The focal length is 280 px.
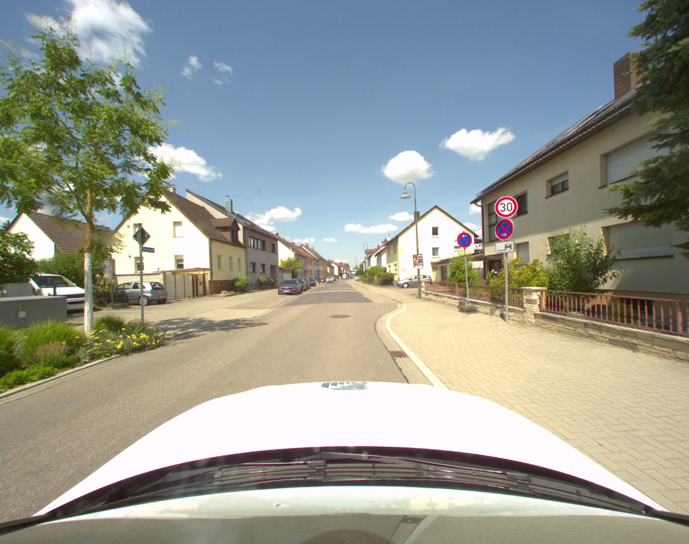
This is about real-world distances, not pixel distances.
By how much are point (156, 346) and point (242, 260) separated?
1077 inches

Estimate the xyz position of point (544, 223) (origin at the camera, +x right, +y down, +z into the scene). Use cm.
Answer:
(983, -234, 1409)

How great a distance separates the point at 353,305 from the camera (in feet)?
47.4

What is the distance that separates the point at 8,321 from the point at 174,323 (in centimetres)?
407

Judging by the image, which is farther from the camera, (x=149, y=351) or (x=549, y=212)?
(x=549, y=212)

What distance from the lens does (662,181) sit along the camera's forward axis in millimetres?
5087

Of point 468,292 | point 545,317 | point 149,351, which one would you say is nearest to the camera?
point 149,351

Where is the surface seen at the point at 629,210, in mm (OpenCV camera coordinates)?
(6005, -1279, 6065)

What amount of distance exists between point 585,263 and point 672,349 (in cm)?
606

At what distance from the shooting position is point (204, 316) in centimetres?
1231

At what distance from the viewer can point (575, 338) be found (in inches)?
238

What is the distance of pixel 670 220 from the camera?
19.5 ft

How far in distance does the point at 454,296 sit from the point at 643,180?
8.29 m

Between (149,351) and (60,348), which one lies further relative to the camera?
(149,351)

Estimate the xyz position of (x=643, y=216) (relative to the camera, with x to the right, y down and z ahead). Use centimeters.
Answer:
(574, -105, 553)

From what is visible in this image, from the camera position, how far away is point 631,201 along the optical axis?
5588 mm

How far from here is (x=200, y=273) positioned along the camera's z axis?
24764 mm

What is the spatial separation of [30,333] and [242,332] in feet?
14.0

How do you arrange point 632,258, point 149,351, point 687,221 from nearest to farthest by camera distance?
1. point 687,221
2. point 149,351
3. point 632,258

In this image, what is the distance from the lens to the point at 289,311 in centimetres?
1364

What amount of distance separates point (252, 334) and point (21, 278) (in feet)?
31.9

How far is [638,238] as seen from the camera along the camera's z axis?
9813 millimetres
